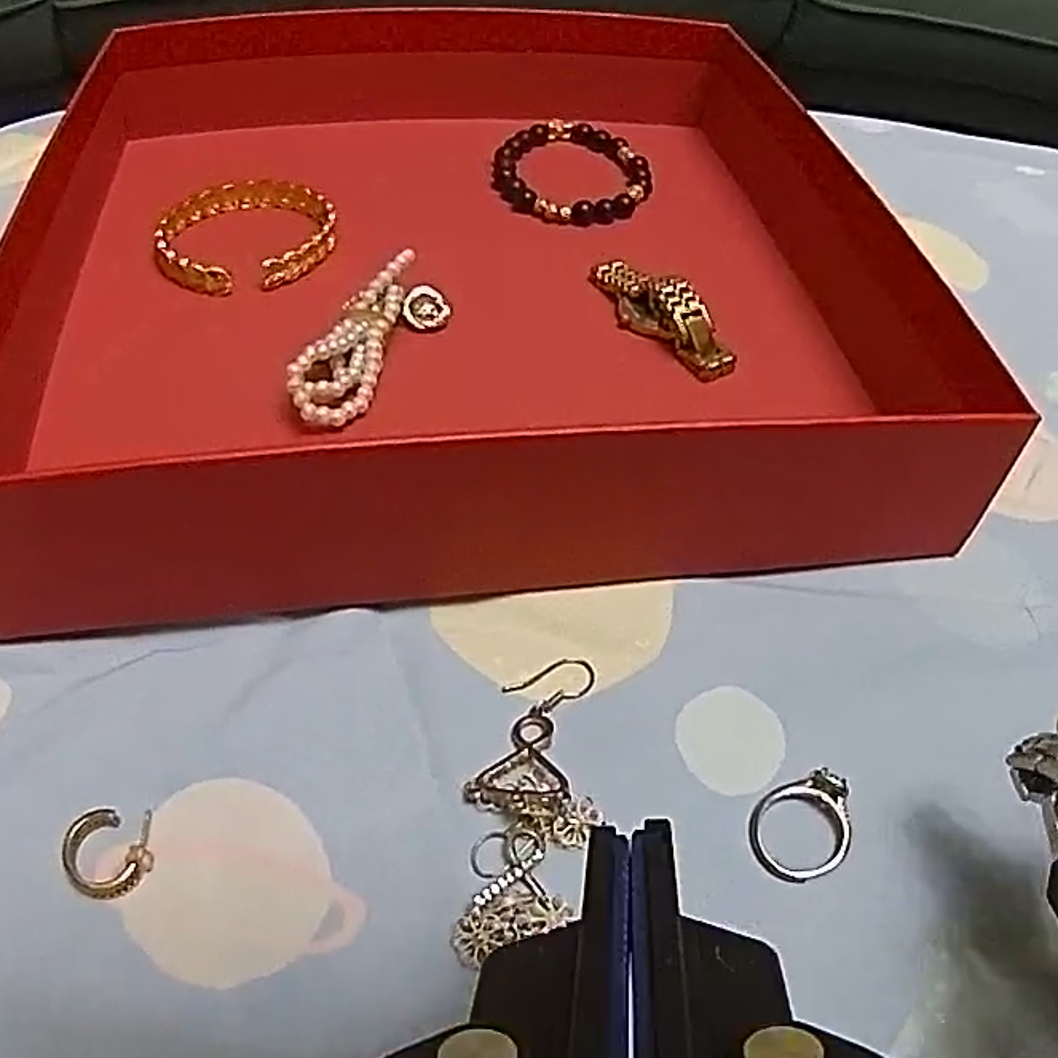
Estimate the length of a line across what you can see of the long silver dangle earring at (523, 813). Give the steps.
Physical size ≈ 2.4 cm
Edge pixels: (477, 810), (598, 818)
Size in pixels = sqrt((598 - 477)^2 + (818 - 810)^2) = 121 px
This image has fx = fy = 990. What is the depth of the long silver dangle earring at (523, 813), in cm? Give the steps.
Depth = focal length * physical size / size in pixels = 990 * 2.4 / 121 = 19.6 cm
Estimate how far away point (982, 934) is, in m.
0.19
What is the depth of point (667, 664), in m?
0.22
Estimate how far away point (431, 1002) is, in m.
0.16
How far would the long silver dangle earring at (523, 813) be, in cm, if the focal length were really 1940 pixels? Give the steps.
Depth = focal length * physical size / size in pixels = 1940 * 2.4 / 121 = 38.5 cm
